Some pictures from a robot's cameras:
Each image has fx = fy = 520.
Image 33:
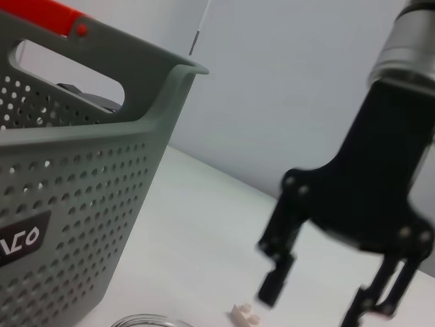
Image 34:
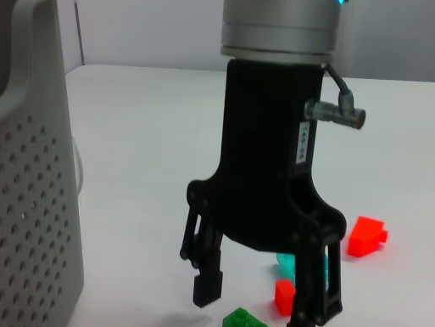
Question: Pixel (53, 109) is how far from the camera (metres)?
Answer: 0.260 meters

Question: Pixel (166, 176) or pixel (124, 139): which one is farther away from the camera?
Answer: Pixel (124, 139)

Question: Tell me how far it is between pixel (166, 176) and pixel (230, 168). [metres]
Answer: 0.245 meters

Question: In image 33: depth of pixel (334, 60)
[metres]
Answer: 0.828 meters

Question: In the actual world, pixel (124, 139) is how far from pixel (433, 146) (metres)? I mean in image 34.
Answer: 0.325 meters

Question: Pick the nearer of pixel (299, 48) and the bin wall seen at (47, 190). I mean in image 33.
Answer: The bin wall seen at (47, 190)

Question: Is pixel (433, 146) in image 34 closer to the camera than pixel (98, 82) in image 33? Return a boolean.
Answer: True

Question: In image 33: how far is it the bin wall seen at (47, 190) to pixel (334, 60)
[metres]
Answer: 0.676 meters

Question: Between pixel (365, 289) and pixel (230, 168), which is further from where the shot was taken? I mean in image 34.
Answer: Pixel (365, 289)

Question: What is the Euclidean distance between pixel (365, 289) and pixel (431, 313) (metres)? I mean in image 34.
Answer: 0.040 meters

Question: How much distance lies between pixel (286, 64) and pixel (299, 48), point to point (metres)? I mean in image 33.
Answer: 0.032 meters

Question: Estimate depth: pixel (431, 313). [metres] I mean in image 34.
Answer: 0.326 meters

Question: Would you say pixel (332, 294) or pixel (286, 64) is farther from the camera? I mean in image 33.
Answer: Pixel (286, 64)

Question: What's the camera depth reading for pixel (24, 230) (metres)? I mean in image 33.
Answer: 0.230 meters

